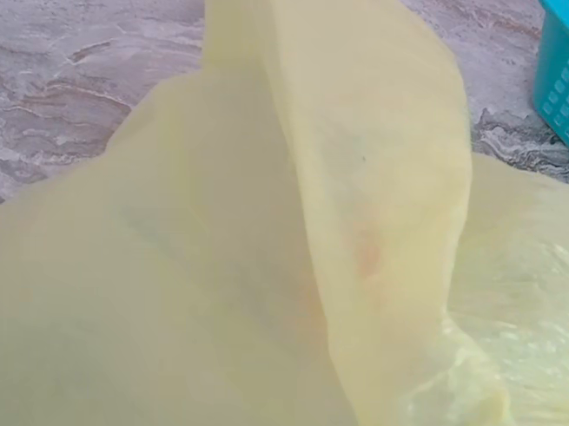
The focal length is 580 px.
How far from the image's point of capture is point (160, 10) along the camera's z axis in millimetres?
411

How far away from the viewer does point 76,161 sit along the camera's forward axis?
0.371 meters

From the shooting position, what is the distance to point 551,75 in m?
0.344

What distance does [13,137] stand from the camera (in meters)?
0.376

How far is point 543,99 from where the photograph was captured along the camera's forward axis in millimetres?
367

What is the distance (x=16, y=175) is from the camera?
0.368m

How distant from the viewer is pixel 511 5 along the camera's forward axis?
0.423 m
